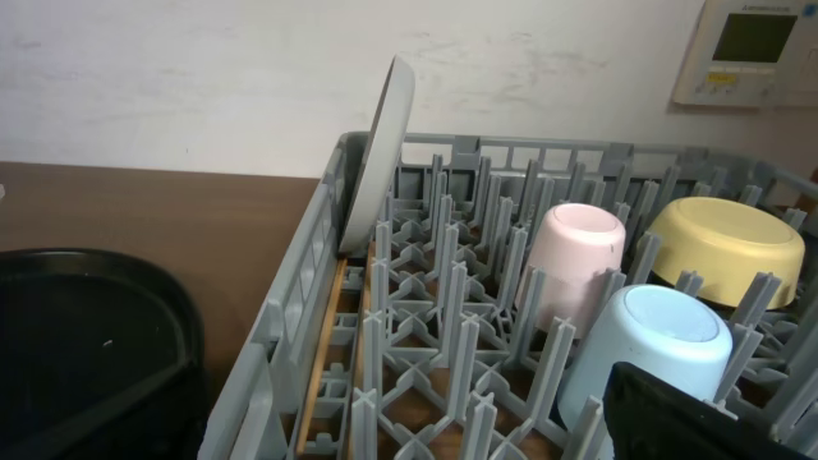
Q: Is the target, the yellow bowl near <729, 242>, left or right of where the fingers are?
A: Right
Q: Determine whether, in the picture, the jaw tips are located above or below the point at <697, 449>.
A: Above
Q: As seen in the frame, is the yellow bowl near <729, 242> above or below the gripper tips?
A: Above
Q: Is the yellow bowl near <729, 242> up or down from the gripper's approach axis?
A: Down
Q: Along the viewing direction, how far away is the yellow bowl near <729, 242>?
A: Around 31.3cm
